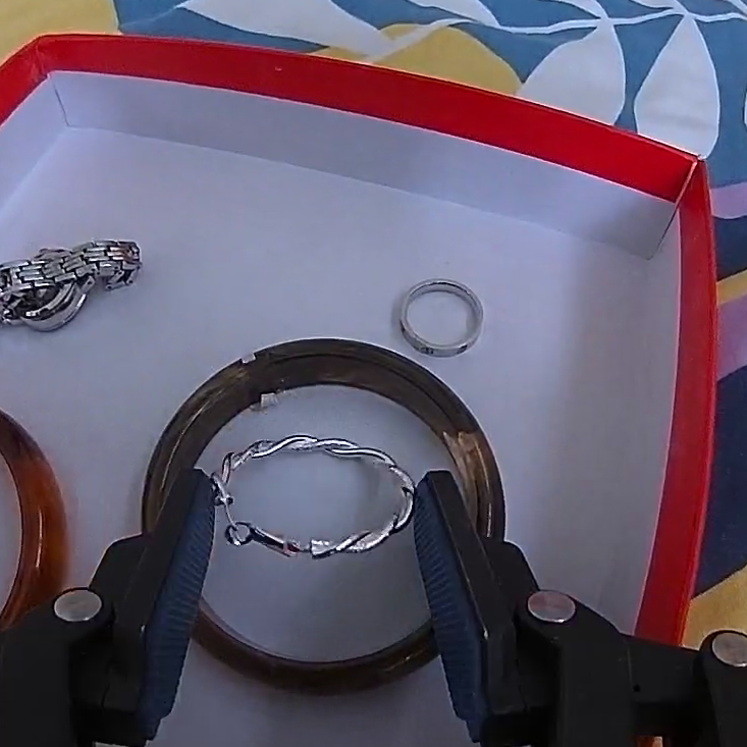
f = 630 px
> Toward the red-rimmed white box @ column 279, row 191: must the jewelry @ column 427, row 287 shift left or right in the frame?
Left
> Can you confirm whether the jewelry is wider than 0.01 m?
Yep
